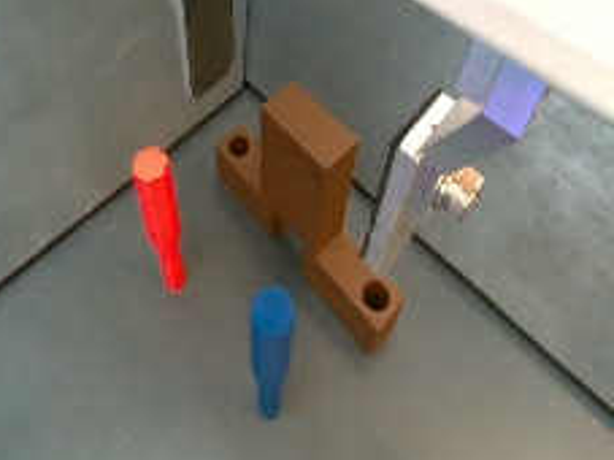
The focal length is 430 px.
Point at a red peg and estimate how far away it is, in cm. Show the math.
Position in the image: (160, 217)
Endpoints: (146, 150), (179, 290)
Size in pixels = √((179 - 146)² + (290 - 150)²) = 144 px
Physical size ≈ 9.9 cm
Depth = focal length · physical size / size in pixels = 430 · 9.9 / 144 = 29.6 cm
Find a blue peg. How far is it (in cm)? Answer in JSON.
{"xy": [271, 347], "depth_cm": 21.4}
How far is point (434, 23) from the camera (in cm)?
34.4
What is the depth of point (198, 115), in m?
0.411
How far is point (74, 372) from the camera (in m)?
0.302
